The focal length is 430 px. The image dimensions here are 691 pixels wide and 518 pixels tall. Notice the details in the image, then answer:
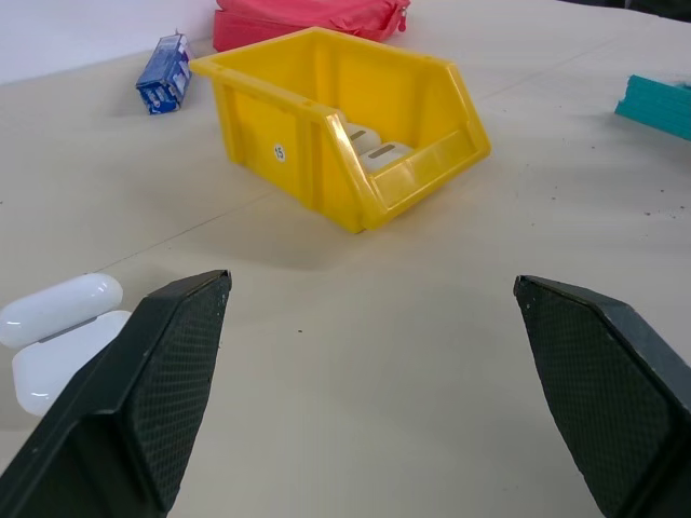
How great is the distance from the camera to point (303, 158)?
0.258 meters

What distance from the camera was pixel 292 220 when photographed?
0.912 ft

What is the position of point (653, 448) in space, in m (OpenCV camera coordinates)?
(0.044, 0.026, 0.059)

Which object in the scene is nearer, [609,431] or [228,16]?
[609,431]

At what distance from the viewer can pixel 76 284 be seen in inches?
7.91

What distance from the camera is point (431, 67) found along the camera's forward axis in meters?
0.280

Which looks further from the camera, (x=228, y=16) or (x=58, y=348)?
(x=228, y=16)

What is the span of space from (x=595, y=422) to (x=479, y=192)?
0.805ft

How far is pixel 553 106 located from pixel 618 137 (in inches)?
2.90

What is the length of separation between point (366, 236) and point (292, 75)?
16.5 centimetres

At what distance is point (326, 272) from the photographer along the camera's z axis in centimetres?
24.2

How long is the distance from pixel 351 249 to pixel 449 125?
0.378 feet

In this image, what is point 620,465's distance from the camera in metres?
0.065

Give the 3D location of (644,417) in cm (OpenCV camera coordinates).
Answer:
(4.4, 2.2, 6.1)

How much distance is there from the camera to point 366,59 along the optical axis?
1.031ft

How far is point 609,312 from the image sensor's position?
7.3 centimetres

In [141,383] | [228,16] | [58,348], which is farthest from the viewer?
[228,16]
